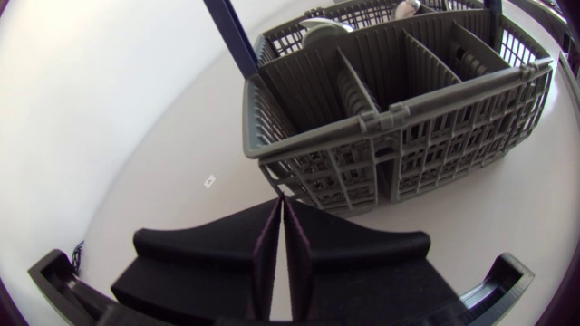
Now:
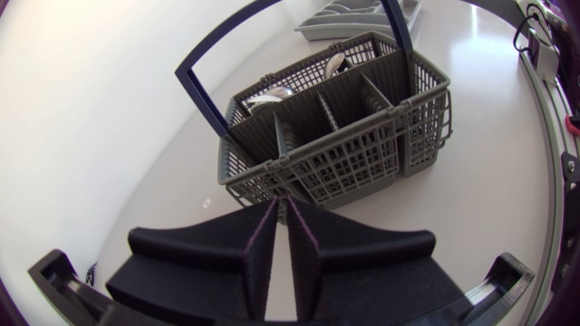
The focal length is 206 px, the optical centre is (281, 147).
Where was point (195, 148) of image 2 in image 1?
[200, 112]
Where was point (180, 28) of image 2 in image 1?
out of view
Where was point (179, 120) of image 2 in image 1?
[184, 83]
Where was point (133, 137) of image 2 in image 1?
[129, 99]
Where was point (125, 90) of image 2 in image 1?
[124, 46]
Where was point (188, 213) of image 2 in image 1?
[186, 193]
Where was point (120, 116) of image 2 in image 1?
[116, 76]
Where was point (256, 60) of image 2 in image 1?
[276, 22]
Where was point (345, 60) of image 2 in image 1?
[418, 12]
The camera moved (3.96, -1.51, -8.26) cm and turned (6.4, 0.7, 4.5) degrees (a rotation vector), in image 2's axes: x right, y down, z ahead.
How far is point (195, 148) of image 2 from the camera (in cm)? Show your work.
In image 1: (200, 112)
Lens distortion: small
Without the rotation = (200, 112) rotated by (-6.4, -0.7, -4.5) degrees = (196, 142)
Shift in y = 142 - 148 = -6 px, too small to triangulate
Depth by eye ≈ 49.7 cm
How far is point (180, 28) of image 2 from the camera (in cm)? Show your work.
In image 1: out of view, so can't triangulate
Depth by eye ≈ 55.4 cm
